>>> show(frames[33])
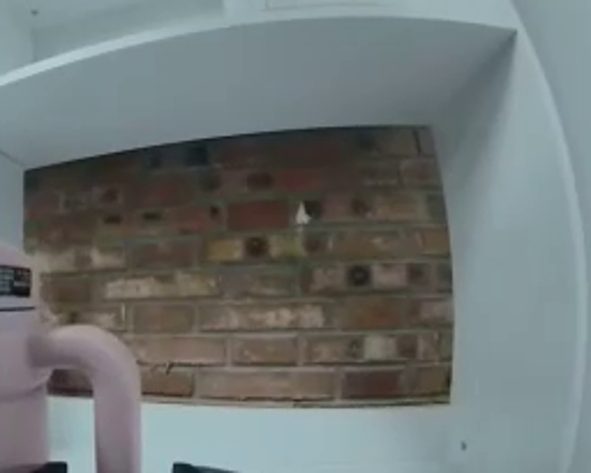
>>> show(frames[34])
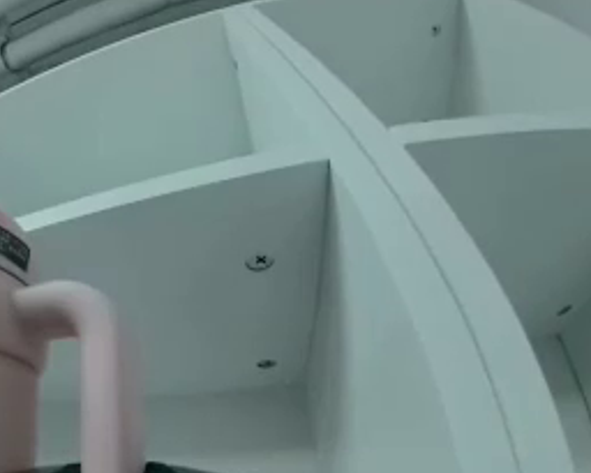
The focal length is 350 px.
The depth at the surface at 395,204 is 13.3 cm.
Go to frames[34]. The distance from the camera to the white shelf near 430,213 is 12.9 cm.
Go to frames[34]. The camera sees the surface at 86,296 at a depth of 8.6 cm.
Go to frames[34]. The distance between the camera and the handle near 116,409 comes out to 7.9 cm.
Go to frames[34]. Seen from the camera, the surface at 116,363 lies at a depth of 8.4 cm.
